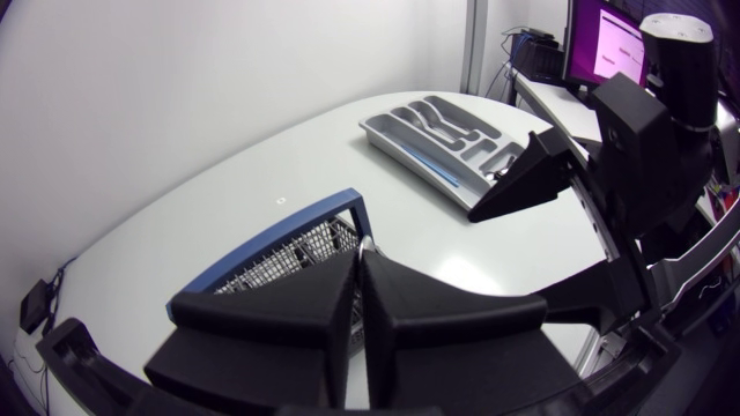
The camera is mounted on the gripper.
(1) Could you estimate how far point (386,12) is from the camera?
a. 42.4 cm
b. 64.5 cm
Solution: b
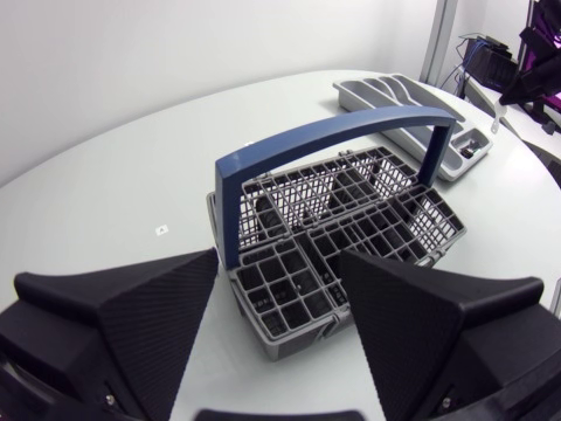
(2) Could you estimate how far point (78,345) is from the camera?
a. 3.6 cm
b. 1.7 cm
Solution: a
